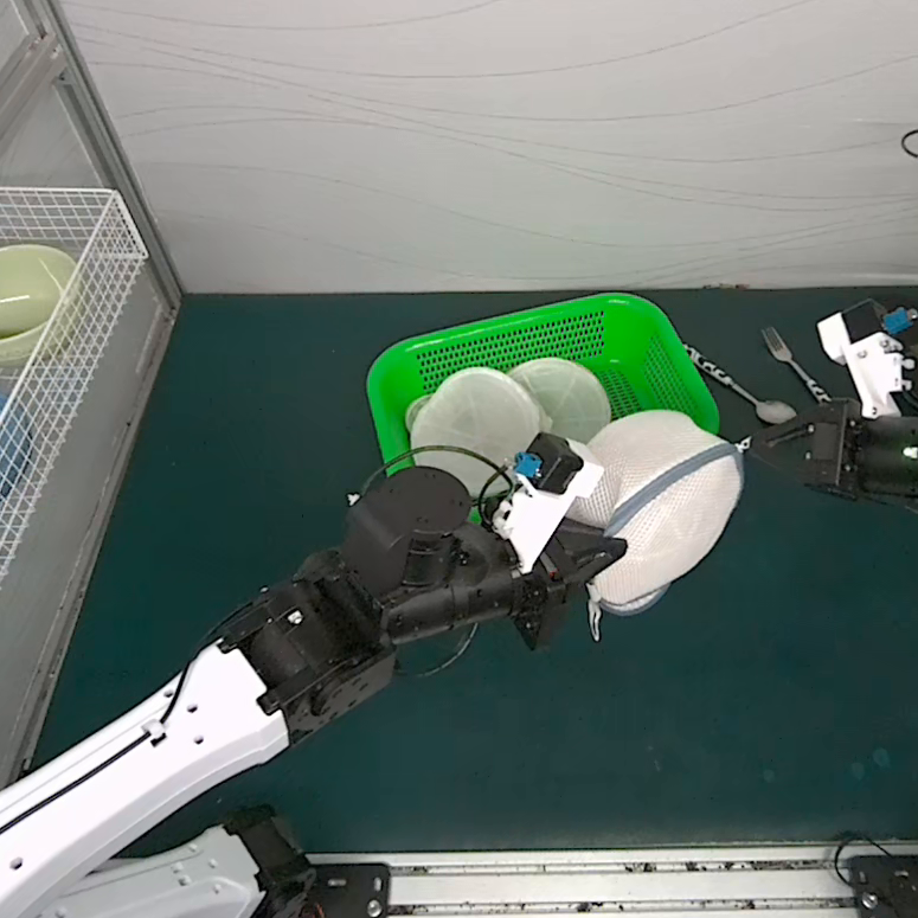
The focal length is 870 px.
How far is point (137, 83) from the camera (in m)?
1.002
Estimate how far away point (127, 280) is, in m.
0.797
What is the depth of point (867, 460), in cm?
61.0
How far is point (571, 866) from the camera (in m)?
0.780
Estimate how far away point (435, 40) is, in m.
0.977
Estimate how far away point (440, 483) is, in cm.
54.9
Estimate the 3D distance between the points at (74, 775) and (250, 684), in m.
0.093
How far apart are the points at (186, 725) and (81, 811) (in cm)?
6.0
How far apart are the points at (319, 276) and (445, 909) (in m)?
0.821
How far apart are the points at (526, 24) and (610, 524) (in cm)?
59.4
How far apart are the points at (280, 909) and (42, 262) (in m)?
0.550
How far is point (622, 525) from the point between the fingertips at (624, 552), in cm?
3.0
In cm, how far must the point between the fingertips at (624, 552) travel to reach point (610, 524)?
3.2
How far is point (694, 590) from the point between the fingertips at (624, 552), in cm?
13.0
